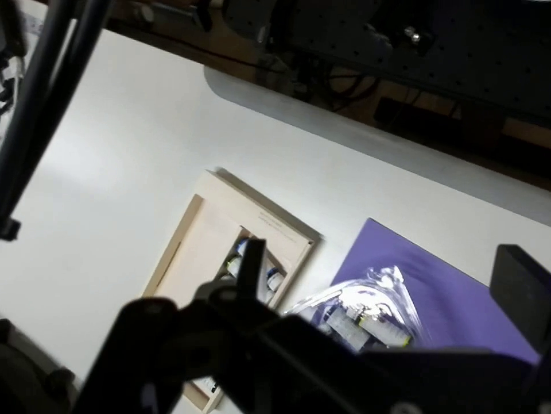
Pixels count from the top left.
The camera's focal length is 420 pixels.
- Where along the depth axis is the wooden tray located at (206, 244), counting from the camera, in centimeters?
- 60.8 centimetres
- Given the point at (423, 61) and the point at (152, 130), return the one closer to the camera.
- The point at (423, 61)
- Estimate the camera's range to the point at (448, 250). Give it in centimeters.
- 47.1 centimetres
